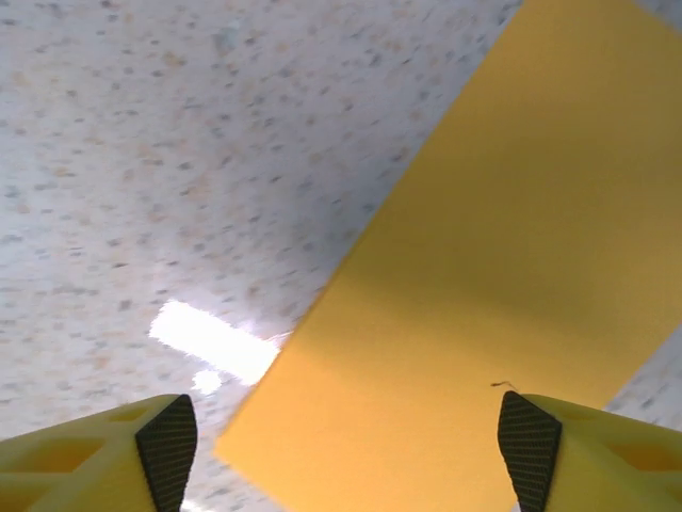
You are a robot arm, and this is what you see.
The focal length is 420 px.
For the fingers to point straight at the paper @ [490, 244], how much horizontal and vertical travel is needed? Right: 4.5cm; up: 1.9cm
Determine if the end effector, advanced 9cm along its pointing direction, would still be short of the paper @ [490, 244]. No
